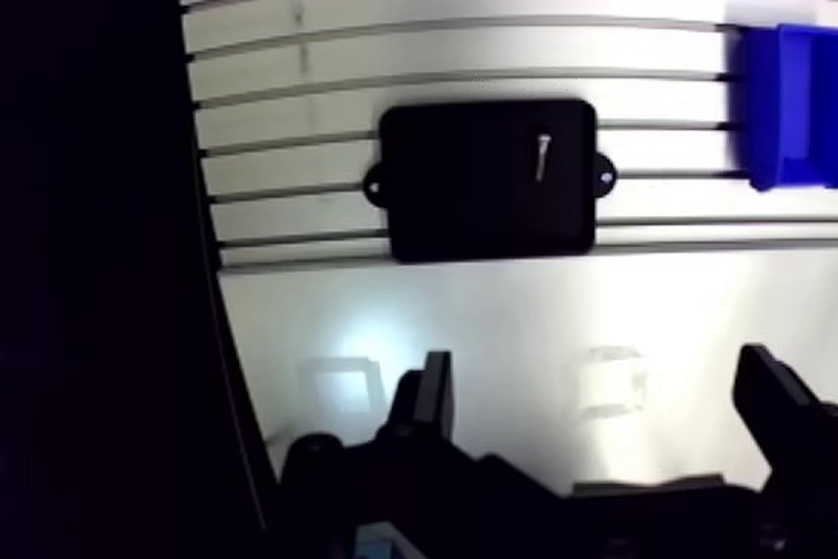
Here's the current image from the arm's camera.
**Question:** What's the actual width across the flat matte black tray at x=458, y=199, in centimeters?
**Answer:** 15.2

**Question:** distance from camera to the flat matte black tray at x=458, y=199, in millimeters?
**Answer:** 554

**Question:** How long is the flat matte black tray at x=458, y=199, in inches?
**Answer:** 9.6

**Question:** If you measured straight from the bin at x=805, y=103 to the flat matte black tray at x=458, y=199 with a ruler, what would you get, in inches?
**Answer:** 14.8

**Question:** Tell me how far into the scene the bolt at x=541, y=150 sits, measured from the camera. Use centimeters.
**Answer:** 53.4

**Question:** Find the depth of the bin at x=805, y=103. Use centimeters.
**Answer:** 52.8

